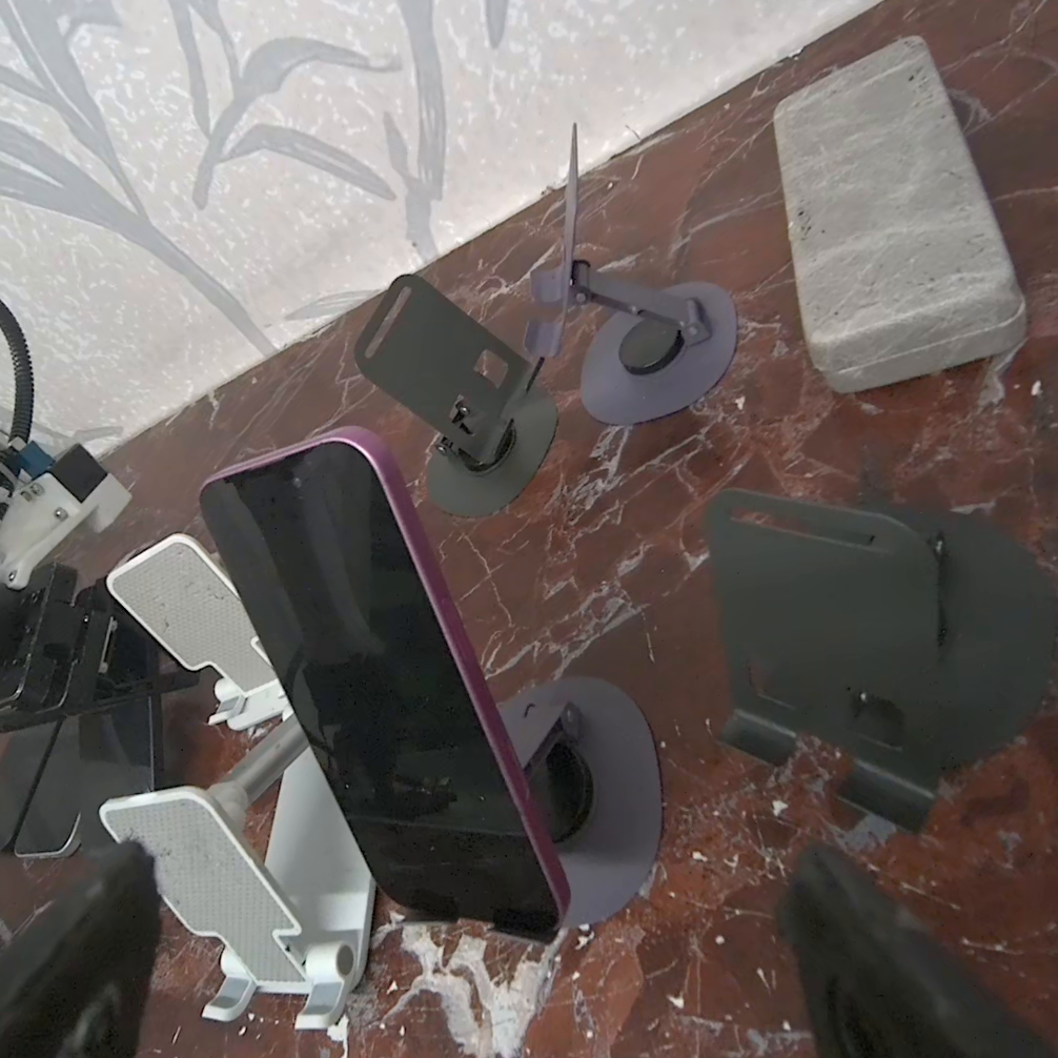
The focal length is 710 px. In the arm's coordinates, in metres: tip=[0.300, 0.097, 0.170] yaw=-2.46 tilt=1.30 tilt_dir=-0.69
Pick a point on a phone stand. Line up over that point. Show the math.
Phone stand: at (883, 611)
Spot straight below the gripper: (823, 1042)
Error right in the picture ≈ 0.057 m
Error up in the picture ≈ 0.070 m
Picture right, in the arm's axes = (cos(yaw), sin(yaw)) = (cos(-2.46), sin(-2.46)) = (-0.777, -0.630)
Picture up, in the arm's axes = (-sin(yaw), cos(yaw)) = (0.630, -0.777)
Move = error right × picture right + error up × picture up = 0.057 × (-0.777, -0.630) + 0.070 × (0.630, -0.777) = (0.000, -0.090) m
Goal = tip + move = (0.300, 0.097) + (0.000, -0.090) = (0.300, 0.007) m
Distance to move = √(0.000² + (-0.090)²) = 0.090 m
Lined up before the move (within 0.02 m)? 0.090 ≥ 0.02, so no
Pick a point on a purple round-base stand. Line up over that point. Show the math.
Purple round-base stand: at (610, 848)
Spot straight below the gripper: (823, 1042)
Error right in the picture ≈ -0.053 m
Error up in the picture ≈ 0.053 m
Picture right, in the arm's axes = (cos(yaw), sin(yaw)) = (cos(-2.46), sin(-2.46)) = (-0.777, -0.630)
Picture up, in the arm's axes = (-sin(yaw), cos(yaw)) = (0.630, -0.777)
Move = error right × picture right + error up × picture up = -0.053 × (-0.777, -0.630) + 0.053 × (0.630, -0.777) = (0.075, -0.008) m
Goal = tip + move = (0.300, 0.097) + (0.075, -0.008) = (0.375, 0.089) m
Distance to move = √(0.075² + (-0.008)²) = 0.075 m
Lined up before the move (within 0.02 m)? 0.075 ≥ 0.02, so no
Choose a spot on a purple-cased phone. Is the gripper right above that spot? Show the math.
Purple-cased phone: at (414, 541)
Spot straight below the gripper: (823, 1042)
Error right in the picture ≈ -0.030 m
Error up in the picture ≈ 0.079 m
Picture right, in the arm's axes = (cos(yaw), sin(yaw)) = (cos(-2.46), sin(-2.46)) = (-0.777, -0.630)
Picture up, in the arm's axes = (-sin(yaw), cos(yaw)) = (0.630, -0.777)
Move = error right × picture right + error up × picture up = -0.030 × (-0.777, -0.630) + 0.079 × (0.630, -0.777) = (0.073, -0.042) m
Goal = tip + move = (0.300, 0.097) + (0.073, -0.042) = (0.373, 0.055) m
Distance to move = √(0.073² + (-0.042)²) = 0.084 m
Lined up (within 0.02 m)? 0.084 ≥ 0.02, so no
